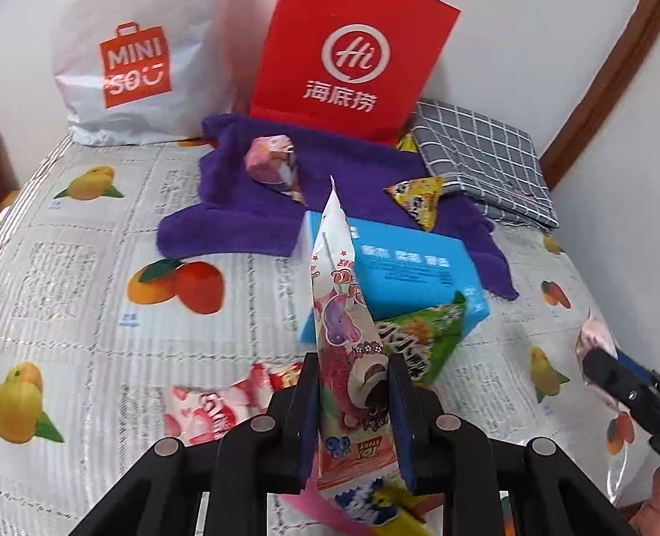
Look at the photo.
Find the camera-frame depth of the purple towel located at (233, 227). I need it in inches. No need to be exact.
Estimated at 10 in.

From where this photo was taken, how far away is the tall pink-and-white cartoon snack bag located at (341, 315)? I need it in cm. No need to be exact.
I'd say 11 cm.

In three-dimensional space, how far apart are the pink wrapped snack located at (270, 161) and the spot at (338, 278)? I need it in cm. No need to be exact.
It comes to 22 cm.

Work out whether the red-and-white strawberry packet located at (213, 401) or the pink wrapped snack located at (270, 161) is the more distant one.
The pink wrapped snack, it's more distant.

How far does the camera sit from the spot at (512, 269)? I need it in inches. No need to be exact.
That's 16 in.

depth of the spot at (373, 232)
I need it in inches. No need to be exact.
It's about 10 in away.

